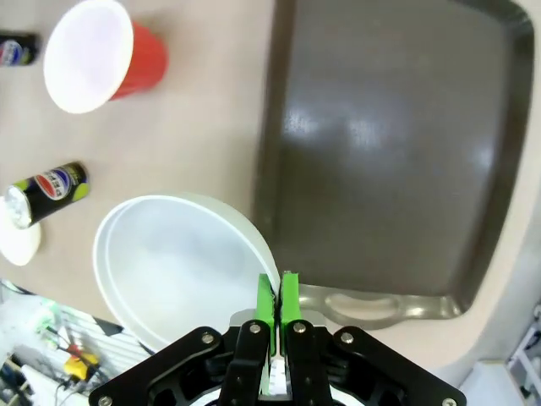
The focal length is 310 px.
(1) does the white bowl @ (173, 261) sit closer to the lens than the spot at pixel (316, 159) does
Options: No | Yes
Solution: Yes
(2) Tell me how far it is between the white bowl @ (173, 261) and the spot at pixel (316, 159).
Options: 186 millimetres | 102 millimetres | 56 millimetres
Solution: 186 millimetres
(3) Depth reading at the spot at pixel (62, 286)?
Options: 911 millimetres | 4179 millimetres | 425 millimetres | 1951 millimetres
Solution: 425 millimetres
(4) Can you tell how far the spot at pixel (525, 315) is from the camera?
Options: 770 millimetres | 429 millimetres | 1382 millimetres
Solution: 1382 millimetres
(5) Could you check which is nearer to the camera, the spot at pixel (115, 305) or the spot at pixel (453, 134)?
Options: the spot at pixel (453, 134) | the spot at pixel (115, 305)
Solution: the spot at pixel (115, 305)
